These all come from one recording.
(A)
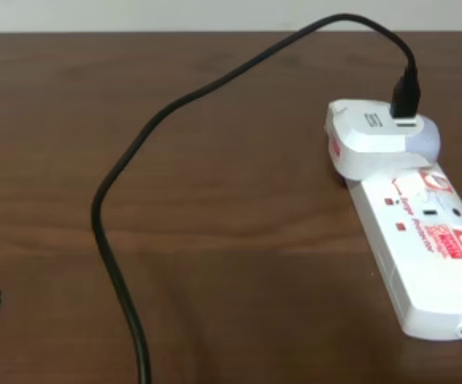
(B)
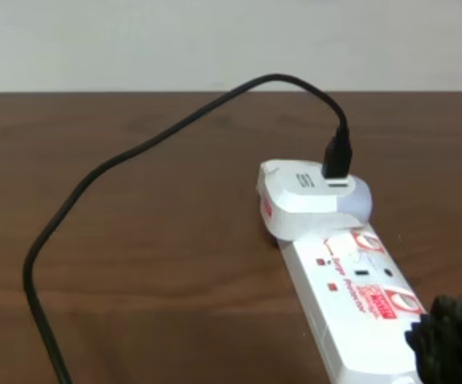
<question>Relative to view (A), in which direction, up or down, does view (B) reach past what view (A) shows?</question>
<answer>Up</answer>
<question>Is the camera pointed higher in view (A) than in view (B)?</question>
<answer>No</answer>
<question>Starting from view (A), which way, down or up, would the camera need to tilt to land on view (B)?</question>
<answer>Up</answer>
